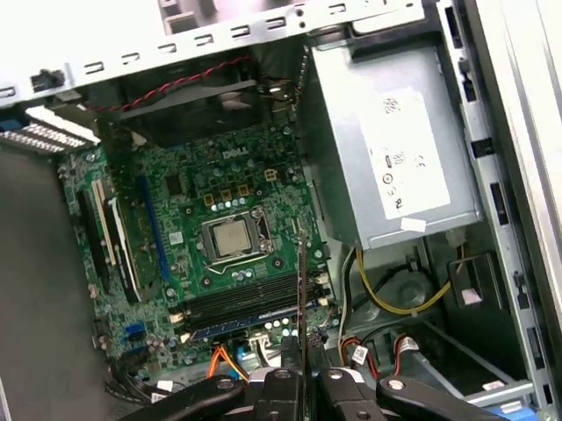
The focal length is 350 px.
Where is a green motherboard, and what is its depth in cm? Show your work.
Location: (209, 214)
Edge pixels: (83, 257), (313, 209)
Size in pixels = √((313 - 83)² + (257 - 209)²) = 235 px
Real size ≈ 24.2 cm
Distance = focal length · real size / size in pixels = 350 · 24.2 / 235 = 36.0 cm
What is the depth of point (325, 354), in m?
0.136
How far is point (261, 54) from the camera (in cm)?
22.4
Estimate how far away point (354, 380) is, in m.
0.110
